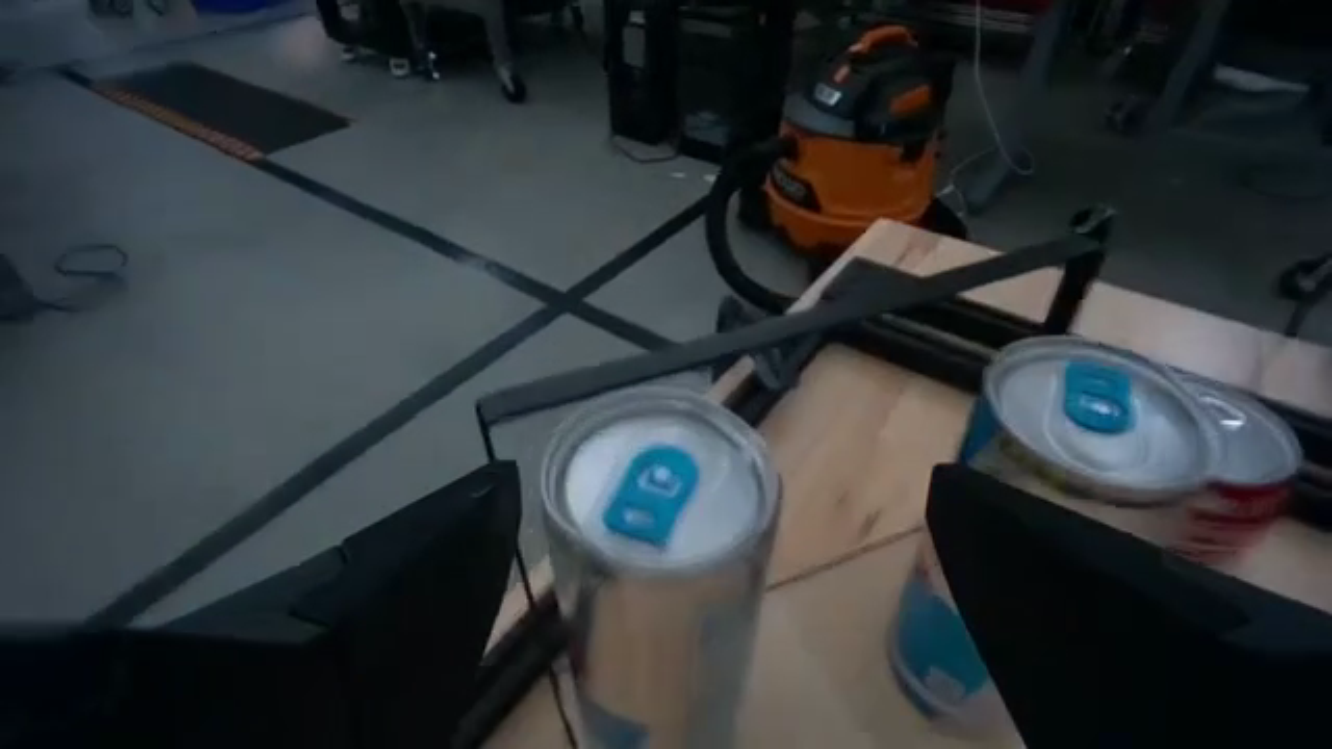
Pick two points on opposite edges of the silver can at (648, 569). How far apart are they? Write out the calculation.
Real size ≈ 4.7 cm
Edge pixels: (554, 569), (764, 569)
Size in pixels = 764 − 554 = 210 px
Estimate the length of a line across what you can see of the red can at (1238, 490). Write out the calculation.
Real size ≈ 5.7 cm
Edge pixels: (1234, 554), (1246, 396)
Size in pixels = √((1246 − 1234)² + (554 − 396)²) = 158 px
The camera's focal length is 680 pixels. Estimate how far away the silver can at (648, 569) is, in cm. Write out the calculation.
Distance from the camera = focal length × real size / size in pixels = 680 × 4.7 / 210 = 15.2 cm
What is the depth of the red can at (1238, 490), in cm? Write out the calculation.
Distance from the camera = focal length × real size / size in pixels = 680 × 5.7 / 158 = 24.5 cm
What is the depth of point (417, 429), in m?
1.568
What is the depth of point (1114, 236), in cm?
221.1
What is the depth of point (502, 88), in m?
3.145
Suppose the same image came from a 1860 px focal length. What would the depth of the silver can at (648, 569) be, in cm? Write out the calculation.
Distance from the camera = focal length × real size / size in pixels = 1860 × 4.7 / 210 = 41.6 cm
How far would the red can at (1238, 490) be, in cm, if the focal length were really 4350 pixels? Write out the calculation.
Distance from the camera = focal length × real size / size in pixels = 4350 × 5.7 / 158 = 156.9 cm
